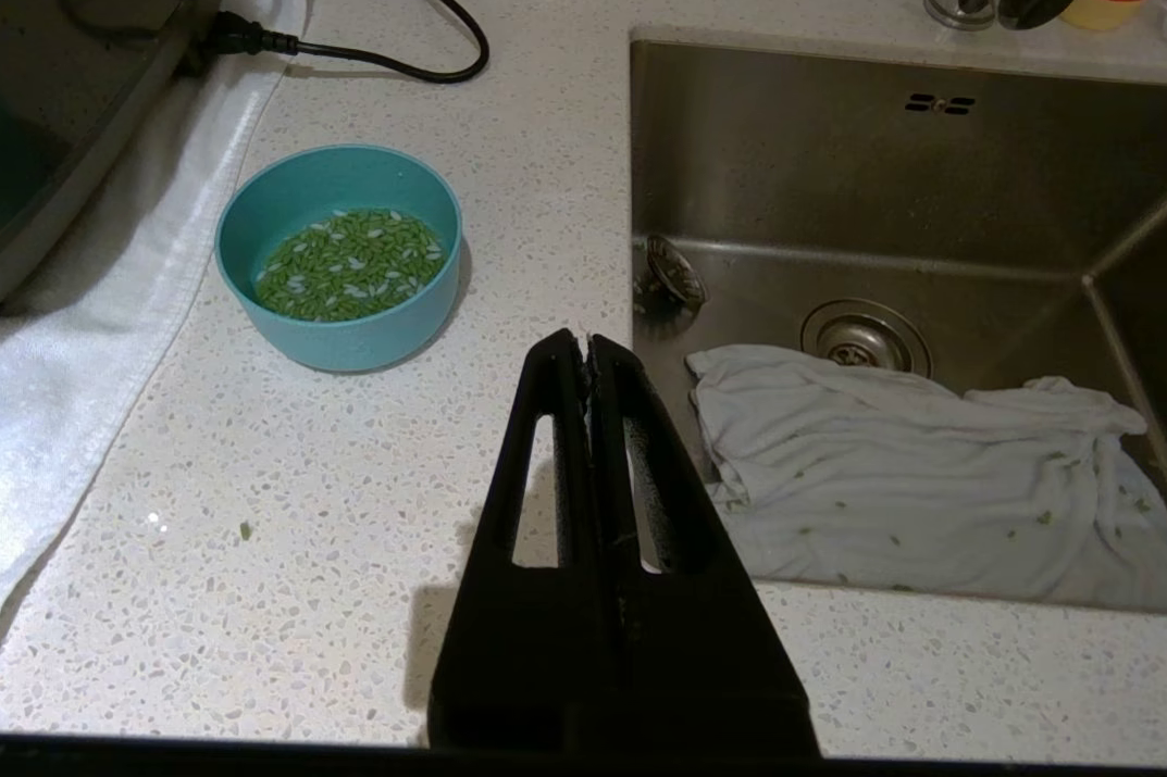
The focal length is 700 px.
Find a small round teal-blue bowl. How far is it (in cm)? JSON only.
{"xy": [339, 255], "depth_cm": 36.3}
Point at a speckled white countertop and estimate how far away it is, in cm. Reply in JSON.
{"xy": [339, 504], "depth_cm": 31.7}
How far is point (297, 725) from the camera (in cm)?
27.1
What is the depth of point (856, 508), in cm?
54.7
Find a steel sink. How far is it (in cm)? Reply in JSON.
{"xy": [906, 178], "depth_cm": 57.8}
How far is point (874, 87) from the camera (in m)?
0.51
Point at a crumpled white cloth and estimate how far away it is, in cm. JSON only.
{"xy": [928, 472], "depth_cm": 55.7}
